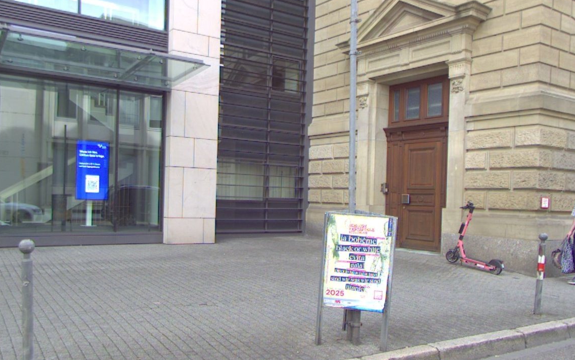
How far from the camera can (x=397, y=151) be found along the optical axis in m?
12.8

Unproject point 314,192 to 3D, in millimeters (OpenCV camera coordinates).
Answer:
(716, 332, 14131)

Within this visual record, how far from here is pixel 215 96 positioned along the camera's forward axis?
466 inches

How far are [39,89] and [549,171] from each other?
86.7 feet

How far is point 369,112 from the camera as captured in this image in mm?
12865

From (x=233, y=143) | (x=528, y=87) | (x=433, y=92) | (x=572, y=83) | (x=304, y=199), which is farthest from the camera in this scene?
(x=304, y=199)

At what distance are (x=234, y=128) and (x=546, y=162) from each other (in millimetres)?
7186

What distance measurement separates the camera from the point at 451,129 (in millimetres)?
10983

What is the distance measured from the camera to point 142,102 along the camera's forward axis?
3124cm

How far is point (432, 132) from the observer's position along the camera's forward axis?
1206 centimetres

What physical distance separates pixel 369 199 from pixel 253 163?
11.6 ft

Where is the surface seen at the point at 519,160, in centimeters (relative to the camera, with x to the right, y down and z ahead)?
(435, -34, 996)

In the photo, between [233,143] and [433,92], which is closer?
[433,92]

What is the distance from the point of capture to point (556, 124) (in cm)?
1036

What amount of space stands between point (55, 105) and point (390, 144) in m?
27.9

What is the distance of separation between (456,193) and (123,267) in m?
7.00

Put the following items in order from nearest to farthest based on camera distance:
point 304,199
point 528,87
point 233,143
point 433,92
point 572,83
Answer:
1. point 528,87
2. point 572,83
3. point 433,92
4. point 233,143
5. point 304,199

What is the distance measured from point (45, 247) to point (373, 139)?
26.5 ft

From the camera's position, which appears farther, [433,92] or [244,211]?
[244,211]

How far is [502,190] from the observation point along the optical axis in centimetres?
1020

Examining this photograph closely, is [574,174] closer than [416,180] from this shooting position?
Yes

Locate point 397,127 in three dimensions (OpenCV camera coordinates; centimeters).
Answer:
(268, -122, 1271)

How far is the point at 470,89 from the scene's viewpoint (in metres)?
10.9
